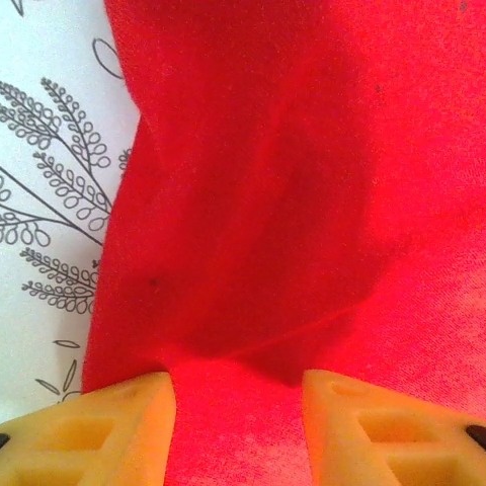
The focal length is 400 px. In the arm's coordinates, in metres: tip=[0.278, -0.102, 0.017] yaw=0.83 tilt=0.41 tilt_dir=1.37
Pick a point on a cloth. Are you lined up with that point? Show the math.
Cloth: at (331, 203)
Spot straight below the gripper: (235, 386)
Error right in the image ≈ 0.023 m
Error up in the image ≈ 0.043 m
Image right, in the arm's axes = (cos(yaw), sin(yaw)) = (cos(0.83), sin(0.83)) = (0.675, 0.738)
Image up, in the arm's axes = (-sin(yaw), cos(yaw)) = (-0.738, 0.675)
Move = error right × image right + error up × image up = 0.023 × (0.675, 0.738) + 0.043 × (-0.738, 0.675) = (-0.016, 0.046) m
Target = tip + move = (0.278, -0.102) + (-0.016, 0.046) = (0.262, -0.056) m
Distance to move = √((-0.016)² + 0.046²) = 0.049 m
Lined up (within 0.02 m)? 0.049 ≥ 0.02, so no
